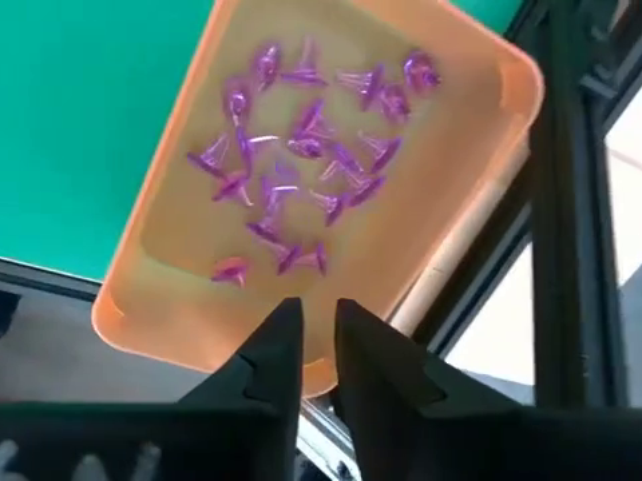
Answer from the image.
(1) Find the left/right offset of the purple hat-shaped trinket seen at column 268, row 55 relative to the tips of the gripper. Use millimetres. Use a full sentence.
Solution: The off-center distance of the purple hat-shaped trinket seen at column 268, row 55 from the gripper centerline is 15 mm left.
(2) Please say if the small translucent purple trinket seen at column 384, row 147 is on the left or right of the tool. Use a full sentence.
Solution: Measured against the claw, the small translucent purple trinket seen at column 384, row 147 lies right.
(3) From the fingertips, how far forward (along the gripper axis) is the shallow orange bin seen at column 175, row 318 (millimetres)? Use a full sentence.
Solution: Counting only the direction the gripper points, the shallow orange bin seen at column 175, row 318 is ahead of the jaw tips by 116 mm.
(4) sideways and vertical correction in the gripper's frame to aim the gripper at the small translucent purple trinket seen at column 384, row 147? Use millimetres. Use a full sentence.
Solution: To line the gripper up with the small translucent purple trinket seen at column 384, row 147 in its own frame, it should move 48 mm right and 21 mm up.
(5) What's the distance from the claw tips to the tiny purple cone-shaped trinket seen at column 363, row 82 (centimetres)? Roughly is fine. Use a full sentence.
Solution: From the end effector fingertips to the tiny purple cone-shaped trinket seen at column 363, row 82 it is 16 cm.
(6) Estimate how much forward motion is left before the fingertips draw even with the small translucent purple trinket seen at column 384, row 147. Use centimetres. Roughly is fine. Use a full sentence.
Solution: The along-axis distance from the fingertips to the small translucent purple trinket seen at column 384, row 147 works out to 15 cm.
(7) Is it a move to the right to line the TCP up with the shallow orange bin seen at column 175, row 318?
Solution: no
